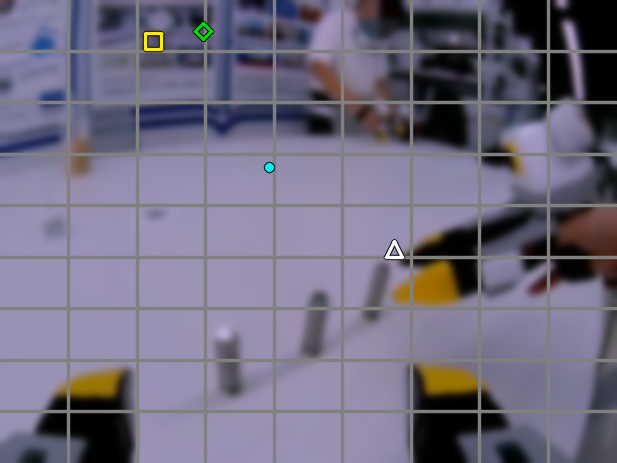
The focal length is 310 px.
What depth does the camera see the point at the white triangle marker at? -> 42.6cm
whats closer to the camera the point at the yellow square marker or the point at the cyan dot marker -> the point at the cyan dot marker
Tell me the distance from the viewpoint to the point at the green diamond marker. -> 178.1cm
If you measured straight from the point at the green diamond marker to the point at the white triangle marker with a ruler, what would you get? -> 215.3cm
